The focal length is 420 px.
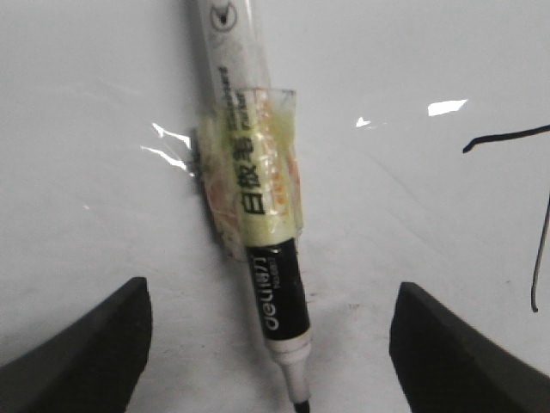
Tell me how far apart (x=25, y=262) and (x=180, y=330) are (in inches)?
1.96

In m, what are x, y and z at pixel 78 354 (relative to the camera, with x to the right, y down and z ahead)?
(-0.034, 0.029, 0.075)

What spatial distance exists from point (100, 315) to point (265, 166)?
0.183ft

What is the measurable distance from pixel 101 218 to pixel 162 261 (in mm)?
23

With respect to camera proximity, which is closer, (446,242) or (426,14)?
(426,14)

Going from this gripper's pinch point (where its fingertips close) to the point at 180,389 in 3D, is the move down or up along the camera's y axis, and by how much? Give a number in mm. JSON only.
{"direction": "down", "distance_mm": 33}

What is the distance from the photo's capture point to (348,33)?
137 mm

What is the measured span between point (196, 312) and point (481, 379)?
3.53 inches

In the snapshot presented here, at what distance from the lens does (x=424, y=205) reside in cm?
15.9

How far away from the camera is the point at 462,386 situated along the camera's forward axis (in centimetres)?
7.9

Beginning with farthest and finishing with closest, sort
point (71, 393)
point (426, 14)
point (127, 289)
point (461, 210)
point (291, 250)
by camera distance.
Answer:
point (461, 210) → point (426, 14) → point (291, 250) → point (127, 289) → point (71, 393)

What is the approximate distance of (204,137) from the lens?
0.126m

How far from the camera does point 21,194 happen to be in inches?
4.56

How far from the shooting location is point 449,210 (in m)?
0.164

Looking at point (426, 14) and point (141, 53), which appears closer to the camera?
point (141, 53)

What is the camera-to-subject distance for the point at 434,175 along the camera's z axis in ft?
0.520

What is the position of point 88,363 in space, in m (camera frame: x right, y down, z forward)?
(-0.033, 0.030, 0.075)

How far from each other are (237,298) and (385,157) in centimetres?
7.1

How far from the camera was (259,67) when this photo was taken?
0.397ft

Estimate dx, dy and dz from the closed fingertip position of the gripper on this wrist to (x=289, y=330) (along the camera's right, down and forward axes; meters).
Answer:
(0.004, 0.008, 0.007)

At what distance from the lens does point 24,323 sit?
0.122 meters

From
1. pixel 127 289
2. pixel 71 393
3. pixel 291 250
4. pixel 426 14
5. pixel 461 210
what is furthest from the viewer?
pixel 461 210

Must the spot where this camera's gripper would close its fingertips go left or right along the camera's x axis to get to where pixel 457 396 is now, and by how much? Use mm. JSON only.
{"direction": "right", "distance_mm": 35}

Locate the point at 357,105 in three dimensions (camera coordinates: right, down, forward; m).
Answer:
(0.028, -0.028, 0.143)

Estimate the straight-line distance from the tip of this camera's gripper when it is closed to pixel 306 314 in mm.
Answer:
16

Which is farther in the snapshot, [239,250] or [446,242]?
[446,242]

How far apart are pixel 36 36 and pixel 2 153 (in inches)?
1.25
